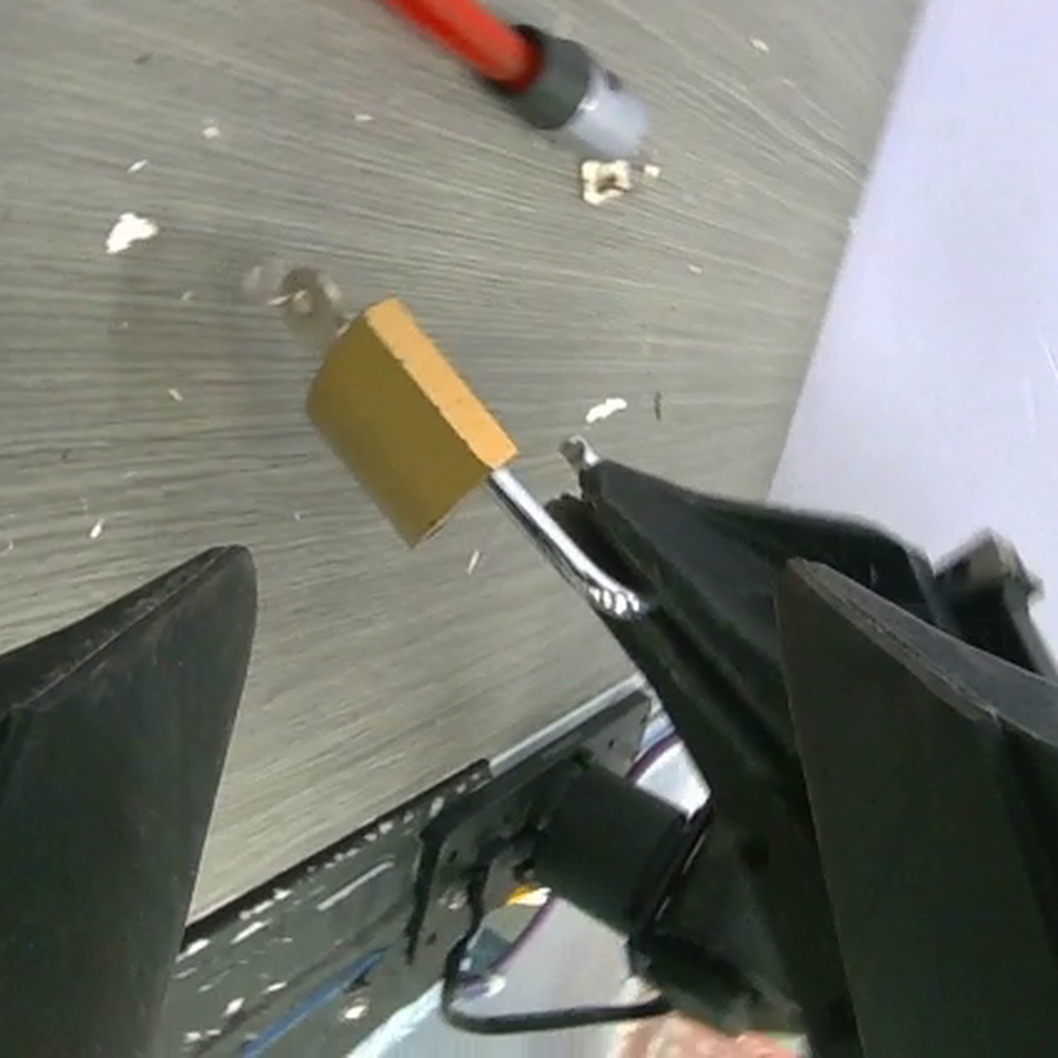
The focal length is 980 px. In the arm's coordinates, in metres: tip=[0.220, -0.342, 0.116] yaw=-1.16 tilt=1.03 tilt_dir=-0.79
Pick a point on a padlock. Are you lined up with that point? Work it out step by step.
Padlock: at (390, 402)
Spot straight below the gripper: (89, 398)
Error right in the picture ≈ 0.027 m
Error up in the picture ≈ 0.002 m
Picture right, in the arm's axes = (cos(yaw), sin(yaw)) = (cos(-1.16), sin(-1.16)) = (0.399, -0.917)
Picture up, in the arm's axes = (-sin(yaw), cos(yaw)) = (0.917, 0.399)
Move = error right × picture right + error up × picture up = 0.027 × (0.399, -0.917) + 0.002 × (0.917, 0.399) = (0.013, -0.024) m
Target = tip + move = (0.220, -0.342) + (0.013, -0.024) = (0.233, -0.366) m
Length of the move = √(0.013² + (-0.024)²) = 0.027 m
Lined up (within 0.02 m)? 0.027 ≥ 0.02, so no
